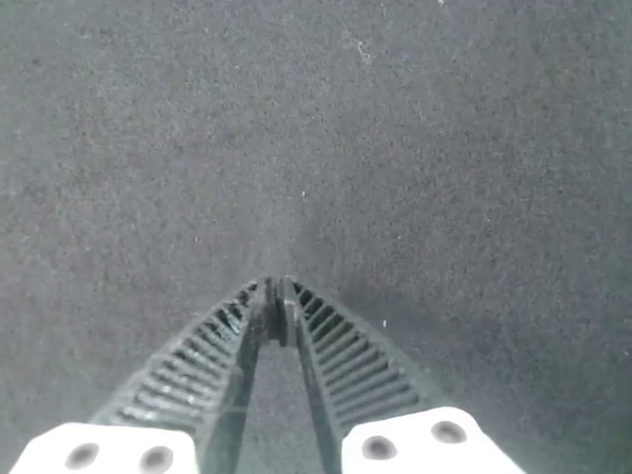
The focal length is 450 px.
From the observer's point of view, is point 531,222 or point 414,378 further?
point 531,222

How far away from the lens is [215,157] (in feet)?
0.490

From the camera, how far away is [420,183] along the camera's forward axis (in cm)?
14.1

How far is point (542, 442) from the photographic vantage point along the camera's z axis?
134 millimetres

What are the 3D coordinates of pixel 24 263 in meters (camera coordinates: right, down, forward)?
(-0.099, 0.011, 0.156)

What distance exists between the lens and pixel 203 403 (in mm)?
84

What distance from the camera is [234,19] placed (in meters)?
0.149

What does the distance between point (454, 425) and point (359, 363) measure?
23 millimetres

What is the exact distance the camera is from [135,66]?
153 mm

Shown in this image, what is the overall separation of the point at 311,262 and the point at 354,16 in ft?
0.265

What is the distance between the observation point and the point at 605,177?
0.135 metres

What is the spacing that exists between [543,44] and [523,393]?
107 millimetres

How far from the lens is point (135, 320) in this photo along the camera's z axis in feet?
0.493

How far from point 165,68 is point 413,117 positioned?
84mm

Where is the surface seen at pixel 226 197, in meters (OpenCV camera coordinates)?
(-0.028, -0.011, 0.148)

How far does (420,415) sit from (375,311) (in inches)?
2.41

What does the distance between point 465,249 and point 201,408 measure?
0.092 metres

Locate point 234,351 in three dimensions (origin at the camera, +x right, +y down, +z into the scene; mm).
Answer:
(-16, 26, 97)

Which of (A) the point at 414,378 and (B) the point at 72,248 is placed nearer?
(A) the point at 414,378

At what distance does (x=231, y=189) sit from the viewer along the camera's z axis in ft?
0.486

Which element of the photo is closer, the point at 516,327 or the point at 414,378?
the point at 414,378
